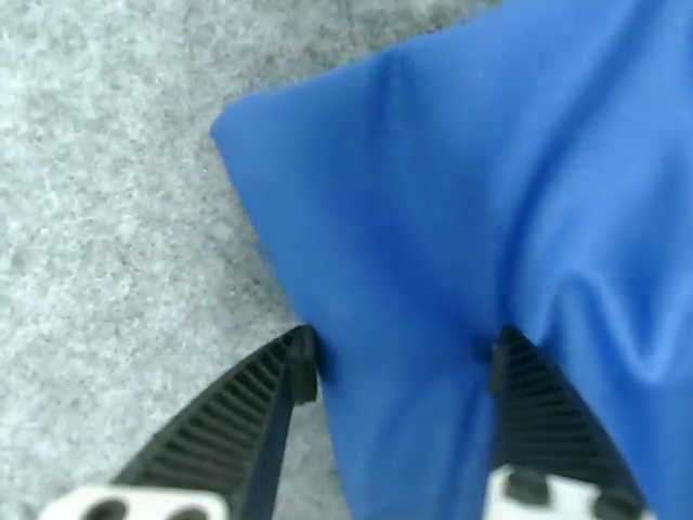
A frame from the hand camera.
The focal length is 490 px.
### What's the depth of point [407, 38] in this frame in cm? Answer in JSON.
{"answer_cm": 12.4}

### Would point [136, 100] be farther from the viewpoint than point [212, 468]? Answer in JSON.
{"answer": true}

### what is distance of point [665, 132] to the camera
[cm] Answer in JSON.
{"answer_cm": 11.9}

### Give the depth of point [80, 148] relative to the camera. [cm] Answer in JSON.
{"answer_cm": 13.0}

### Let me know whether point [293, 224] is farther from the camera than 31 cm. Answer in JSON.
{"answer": false}

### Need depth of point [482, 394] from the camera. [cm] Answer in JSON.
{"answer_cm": 13.1}

